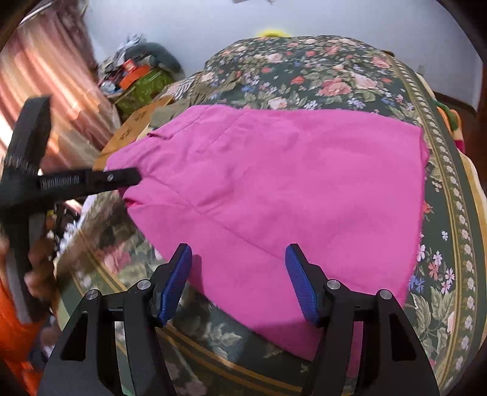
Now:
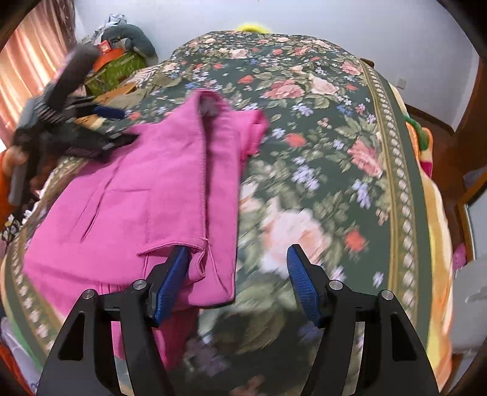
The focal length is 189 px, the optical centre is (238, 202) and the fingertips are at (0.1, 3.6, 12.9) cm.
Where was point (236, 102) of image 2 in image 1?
[296, 101]
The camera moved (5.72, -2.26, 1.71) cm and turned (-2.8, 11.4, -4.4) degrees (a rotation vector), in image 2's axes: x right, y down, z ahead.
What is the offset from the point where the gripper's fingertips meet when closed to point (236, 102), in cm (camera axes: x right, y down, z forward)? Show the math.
Same point in image 1: (296, 101)
Lens distortion: too large to triangulate
Depth by eye ~ 25.7 cm
Right of the camera ~ -0.2 cm
Down from the camera ~ -15.0 cm
Offset = (right, down, depth) - fingertips = (-0.2, -15.0, 25.7) - (0.1, 3.6, 12.9) = (-0.3, -18.6, 12.8) cm
Is that point where the fingertips would close? no
